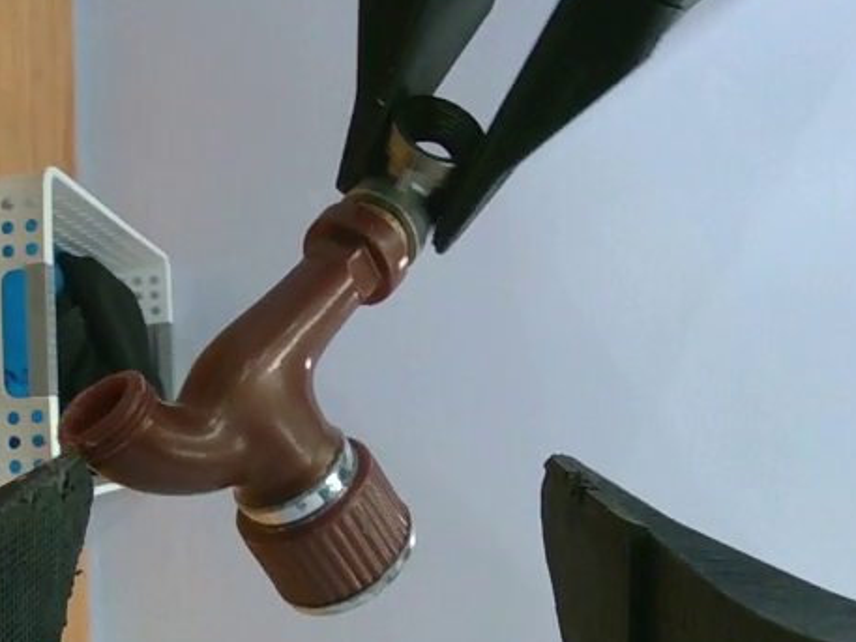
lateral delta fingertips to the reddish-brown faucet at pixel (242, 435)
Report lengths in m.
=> 0.016 m to the left.
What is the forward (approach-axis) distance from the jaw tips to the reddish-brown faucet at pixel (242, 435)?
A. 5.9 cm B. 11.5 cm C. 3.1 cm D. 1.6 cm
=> D
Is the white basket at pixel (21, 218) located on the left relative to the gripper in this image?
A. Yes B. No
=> A
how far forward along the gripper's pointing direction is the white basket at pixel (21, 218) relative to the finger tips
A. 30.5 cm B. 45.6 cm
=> A
